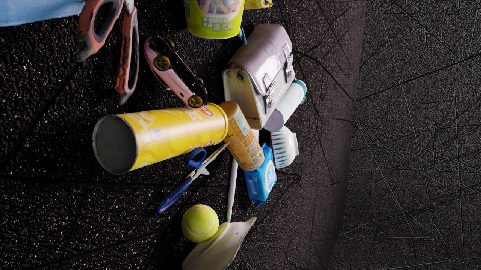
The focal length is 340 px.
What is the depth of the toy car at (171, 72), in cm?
47.5
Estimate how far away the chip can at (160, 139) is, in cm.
47.9
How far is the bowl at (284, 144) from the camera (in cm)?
91.2
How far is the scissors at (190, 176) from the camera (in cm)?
55.0
